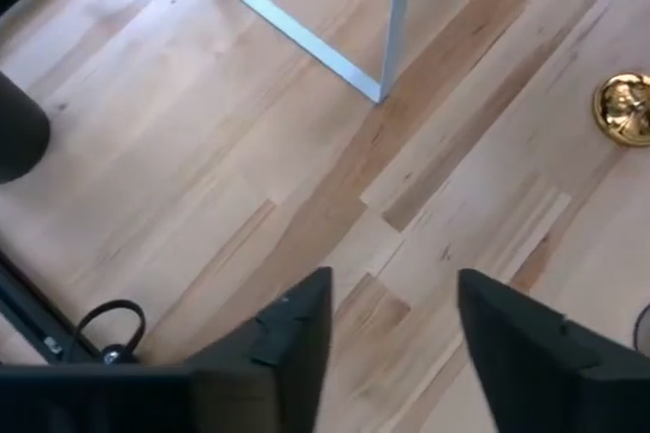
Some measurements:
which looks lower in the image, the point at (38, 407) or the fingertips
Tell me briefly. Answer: The point at (38, 407) is lower in the image.
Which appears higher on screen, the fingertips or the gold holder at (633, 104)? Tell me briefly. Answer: The gold holder at (633, 104) is higher in the frame.
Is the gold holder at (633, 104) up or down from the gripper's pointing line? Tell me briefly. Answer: Move the gripper up.
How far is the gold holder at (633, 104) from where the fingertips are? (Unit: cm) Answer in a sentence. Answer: Measured from the fingertips, the gold holder at (633, 104) is 32.0 centimeters away.
